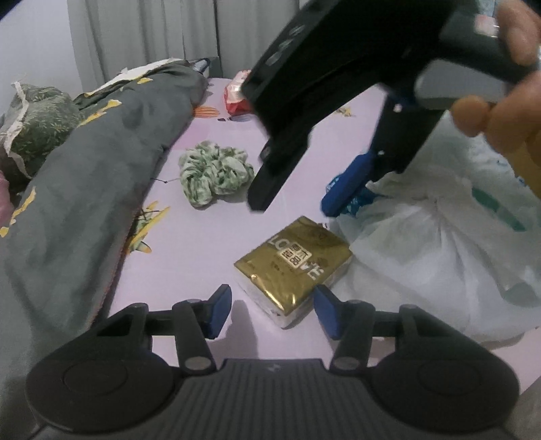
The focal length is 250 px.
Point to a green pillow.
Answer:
(37, 125)

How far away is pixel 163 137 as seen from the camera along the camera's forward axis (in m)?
0.313

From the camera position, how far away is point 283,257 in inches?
6.64

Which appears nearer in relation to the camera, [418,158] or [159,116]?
[418,158]

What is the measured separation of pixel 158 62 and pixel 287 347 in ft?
2.754

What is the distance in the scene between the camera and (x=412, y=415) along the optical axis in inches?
1.44

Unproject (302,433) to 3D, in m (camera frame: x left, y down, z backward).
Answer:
(-0.006, 0.040, -0.037)

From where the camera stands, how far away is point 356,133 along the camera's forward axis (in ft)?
1.254

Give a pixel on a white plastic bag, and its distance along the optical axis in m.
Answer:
[439, 243], 0.139 m

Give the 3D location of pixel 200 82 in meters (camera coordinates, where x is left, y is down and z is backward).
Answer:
(0.152, -0.306, -0.450)

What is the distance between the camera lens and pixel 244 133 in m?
0.378

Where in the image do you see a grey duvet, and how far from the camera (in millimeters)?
(84,190), 193 millimeters

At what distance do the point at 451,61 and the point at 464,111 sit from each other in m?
0.025

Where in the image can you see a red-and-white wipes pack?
(234, 94)

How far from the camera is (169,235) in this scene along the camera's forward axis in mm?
220

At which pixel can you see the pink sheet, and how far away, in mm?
[203, 257], 207 mm

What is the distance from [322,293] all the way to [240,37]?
2439 millimetres

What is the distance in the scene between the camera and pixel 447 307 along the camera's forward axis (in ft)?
0.414

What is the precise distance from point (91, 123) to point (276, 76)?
31.8 cm

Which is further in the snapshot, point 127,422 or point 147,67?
point 147,67

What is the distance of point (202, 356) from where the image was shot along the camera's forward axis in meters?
0.063

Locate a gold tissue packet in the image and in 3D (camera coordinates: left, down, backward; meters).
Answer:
(294, 267), at (-0.014, 0.026, -0.163)

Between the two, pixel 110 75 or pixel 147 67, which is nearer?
pixel 147 67
